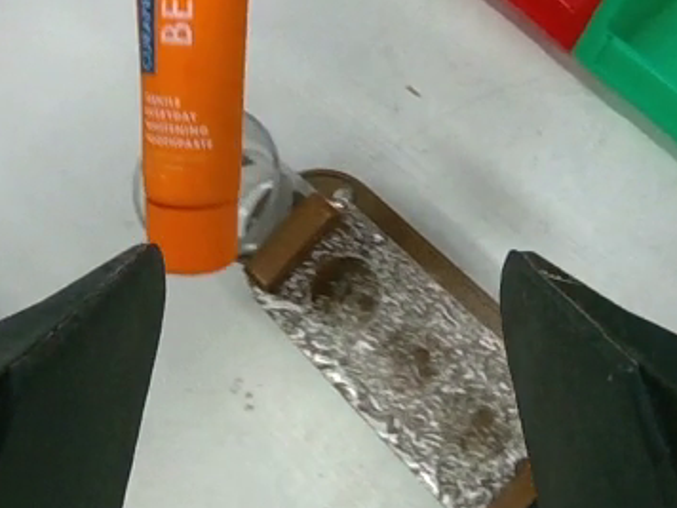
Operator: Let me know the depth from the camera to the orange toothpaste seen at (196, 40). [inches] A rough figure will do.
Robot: Roughly 8 in.
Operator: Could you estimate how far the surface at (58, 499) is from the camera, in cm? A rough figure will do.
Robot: Roughly 10 cm.
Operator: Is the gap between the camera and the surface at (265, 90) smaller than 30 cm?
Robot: No.
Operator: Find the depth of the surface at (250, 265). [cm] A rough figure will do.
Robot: Roughly 40 cm.
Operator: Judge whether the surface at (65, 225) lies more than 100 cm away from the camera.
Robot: No.
